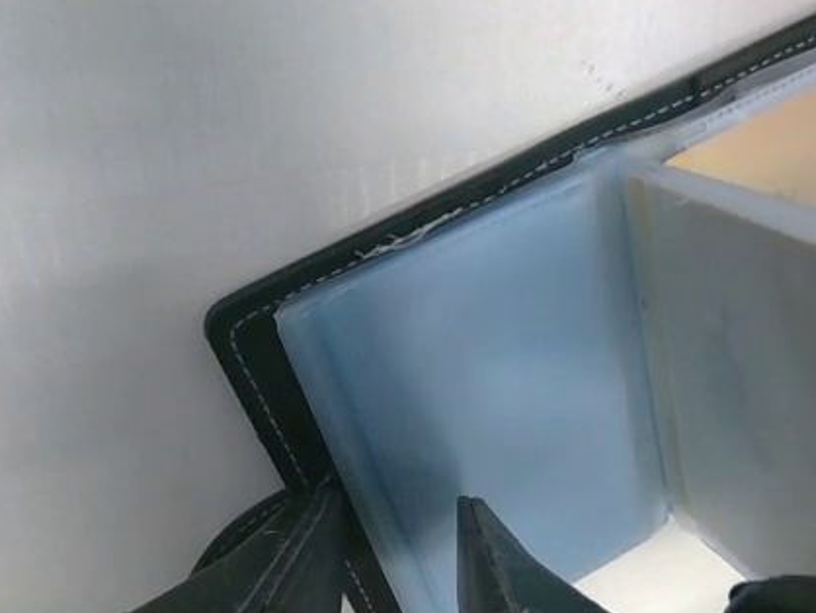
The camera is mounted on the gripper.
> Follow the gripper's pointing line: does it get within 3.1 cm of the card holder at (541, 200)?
No.
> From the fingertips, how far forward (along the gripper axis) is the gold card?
About 6.1 cm.
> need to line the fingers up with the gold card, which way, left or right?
Right.
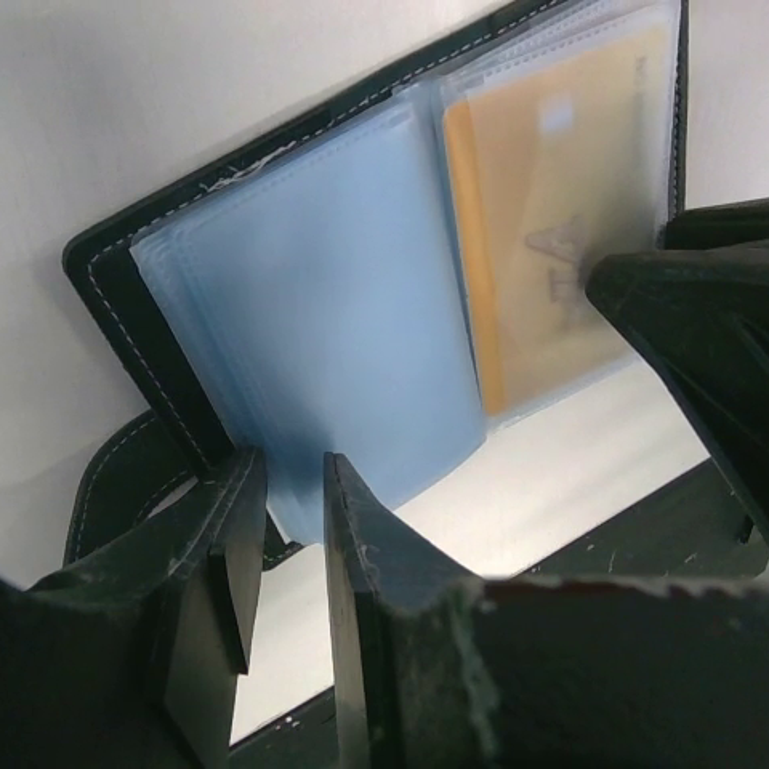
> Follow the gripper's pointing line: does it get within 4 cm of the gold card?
No.
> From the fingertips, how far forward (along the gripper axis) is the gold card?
About 5.4 cm.
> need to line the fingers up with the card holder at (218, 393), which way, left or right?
Left.
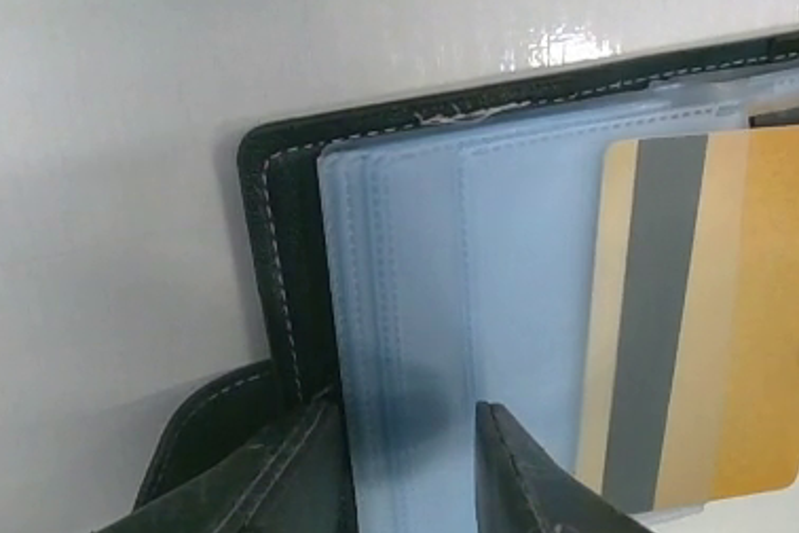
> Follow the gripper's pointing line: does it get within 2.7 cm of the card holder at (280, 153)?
No.
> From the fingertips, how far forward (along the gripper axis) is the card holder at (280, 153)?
About 2.0 cm.
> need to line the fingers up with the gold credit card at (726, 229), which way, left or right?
Right.
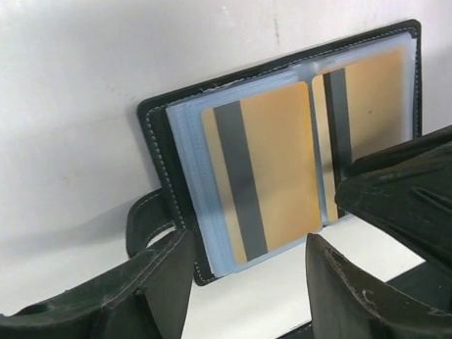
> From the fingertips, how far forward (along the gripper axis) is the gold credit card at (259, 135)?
About 4.8 cm.
